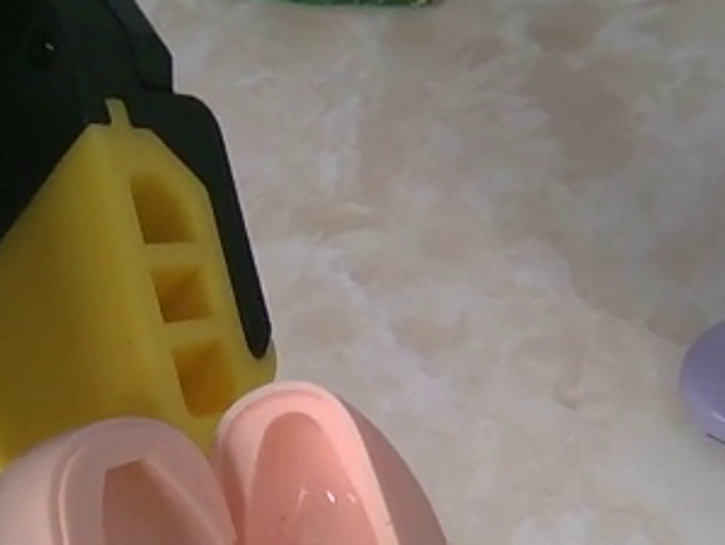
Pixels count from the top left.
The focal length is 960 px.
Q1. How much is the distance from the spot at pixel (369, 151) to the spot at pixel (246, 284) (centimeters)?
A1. ~31.7 centimeters

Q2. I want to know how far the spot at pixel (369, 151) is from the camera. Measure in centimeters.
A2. ~45.3 centimeters

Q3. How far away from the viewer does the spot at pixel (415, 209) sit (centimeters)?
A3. ~42.3 centimeters

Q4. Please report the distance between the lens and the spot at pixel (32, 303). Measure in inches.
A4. ~5.0 inches

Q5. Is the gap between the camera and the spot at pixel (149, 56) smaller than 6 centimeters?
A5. nope

